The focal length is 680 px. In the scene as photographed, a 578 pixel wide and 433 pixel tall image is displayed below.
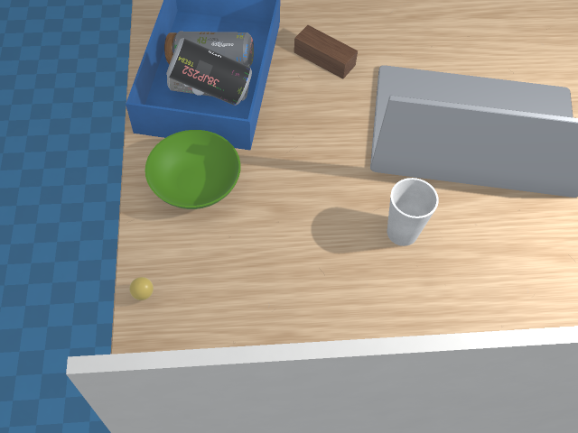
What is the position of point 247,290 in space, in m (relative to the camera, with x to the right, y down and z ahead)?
(-0.062, 0.108, 1.007)

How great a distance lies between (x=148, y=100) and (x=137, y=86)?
0.210 ft

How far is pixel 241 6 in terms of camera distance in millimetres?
1266

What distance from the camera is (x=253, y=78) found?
3.994 ft

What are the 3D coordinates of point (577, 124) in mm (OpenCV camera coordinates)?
(386, -124, 915)

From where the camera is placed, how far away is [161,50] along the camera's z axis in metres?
1.229

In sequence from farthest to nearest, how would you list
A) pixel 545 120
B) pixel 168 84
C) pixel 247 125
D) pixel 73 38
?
pixel 73 38, pixel 168 84, pixel 247 125, pixel 545 120

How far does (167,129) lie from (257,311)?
0.348 m

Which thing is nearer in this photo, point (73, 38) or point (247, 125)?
point (247, 125)

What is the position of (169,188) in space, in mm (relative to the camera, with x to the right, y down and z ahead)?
(-190, -45, 1088)

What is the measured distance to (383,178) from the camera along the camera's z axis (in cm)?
111.9

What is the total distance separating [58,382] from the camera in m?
1.536

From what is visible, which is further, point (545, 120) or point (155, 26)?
point (155, 26)

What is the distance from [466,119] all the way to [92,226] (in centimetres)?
110.8

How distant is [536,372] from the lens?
0.881 m

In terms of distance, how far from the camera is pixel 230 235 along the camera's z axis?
105.4 centimetres

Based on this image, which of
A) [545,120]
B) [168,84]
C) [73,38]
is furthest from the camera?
[73,38]

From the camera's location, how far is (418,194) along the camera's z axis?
3.342 feet

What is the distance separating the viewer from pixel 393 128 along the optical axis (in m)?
0.989

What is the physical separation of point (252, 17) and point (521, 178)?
1.886ft

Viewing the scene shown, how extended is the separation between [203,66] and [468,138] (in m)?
0.413

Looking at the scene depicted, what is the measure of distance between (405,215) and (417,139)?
12.3cm
